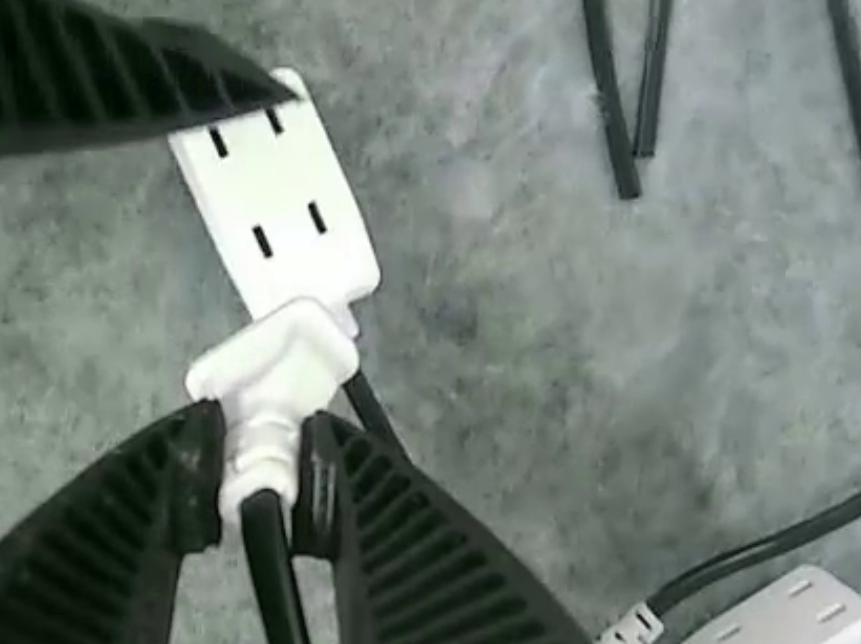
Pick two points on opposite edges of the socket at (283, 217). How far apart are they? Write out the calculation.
Actual size ≈ 2.9 cm
Opposite edges: (218, 247), (350, 188)
Apparent size = √((350 − 218)² + (247 − 188)²) = 145 px
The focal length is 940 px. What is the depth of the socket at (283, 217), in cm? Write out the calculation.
Distance from the camera = focal length × actual size ÷ apparent size = 940 × 2.9 ÷ 145 = 18.8 cm
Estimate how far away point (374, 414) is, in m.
0.215
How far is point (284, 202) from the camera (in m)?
0.190
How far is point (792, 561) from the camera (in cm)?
24.4
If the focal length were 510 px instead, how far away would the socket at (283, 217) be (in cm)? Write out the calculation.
Distance from the camera = focal length × actual size ÷ apparent size = 510 × 2.9 ÷ 145 = 10.2 cm
